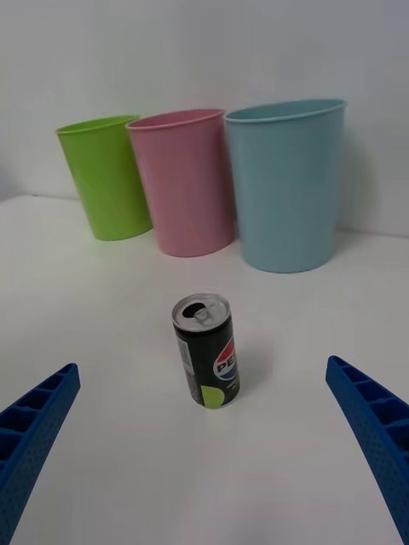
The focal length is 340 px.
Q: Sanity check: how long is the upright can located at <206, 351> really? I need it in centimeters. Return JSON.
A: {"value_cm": 11.3}
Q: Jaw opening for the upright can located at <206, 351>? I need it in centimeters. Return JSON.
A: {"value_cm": 5.0}
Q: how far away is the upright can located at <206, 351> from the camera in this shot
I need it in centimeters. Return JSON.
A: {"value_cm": 28.5}
